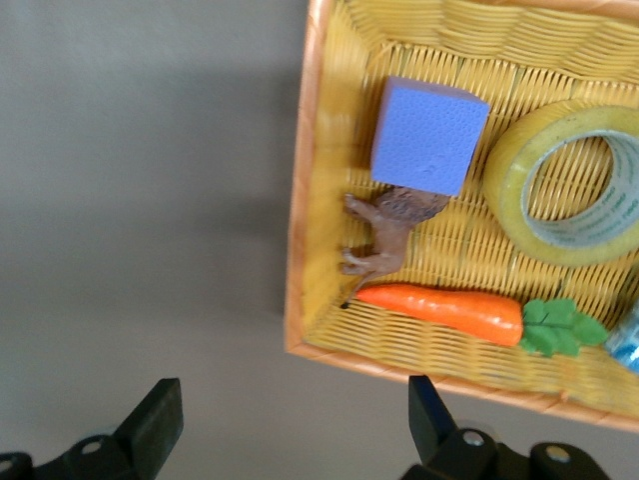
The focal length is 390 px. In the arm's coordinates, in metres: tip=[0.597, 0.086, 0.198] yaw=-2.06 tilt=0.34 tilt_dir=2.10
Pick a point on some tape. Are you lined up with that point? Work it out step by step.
Tape: at (600, 234)
Spot straight below the gripper: (346, 228)
Offset right in the picture ≈ 0.184 m
Offset up in the picture ≈ 0.015 m
Picture right, in the arm's axes = (cos(yaw), sin(yaw)) = (cos(-2.06), sin(-2.06)) = (-0.470, -0.883)
Picture up, in the arm's axes = (-sin(yaw), cos(yaw)) = (0.883, -0.470)
Move = offset right × picture right + offset up × picture up = 0.184 × (-0.470, -0.883) + 0.015 × (0.883, -0.470) = (-0.073, -0.170) m
Goal = tip + move = (0.597, 0.086) + (-0.073, -0.170) = (0.524, -0.084) m
Length of the move = √((-0.073)² + (-0.170)²) = 0.185 m
Lined up (within 0.02 m)? 0.185 ≥ 0.02, so no
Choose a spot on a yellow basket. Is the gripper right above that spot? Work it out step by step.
Yellow basket: at (524, 55)
Spot straight below the gripper: (346, 228)
Offset right in the picture ≈ 0.115 m
Offset up in the picture ≈ 0.131 m
Picture right, in the arm's axes = (cos(yaw), sin(yaw)) = (cos(-2.06), sin(-2.06)) = (-0.470, -0.883)
Picture up, in the arm's axes = (-sin(yaw), cos(yaw)) = (0.883, -0.470)
Move = offset right × picture right + offset up × picture up = 0.115 × (-0.470, -0.883) + 0.131 × (0.883, -0.470) = (0.062, -0.163) m
Goal = tip + move = (0.597, 0.086) + (0.062, -0.163) = (0.659, -0.077) m
Length of the move = √(0.062² + (-0.163)²) = 0.174 m
Lined up (within 0.02 m)? 0.174 ≥ 0.02, so no
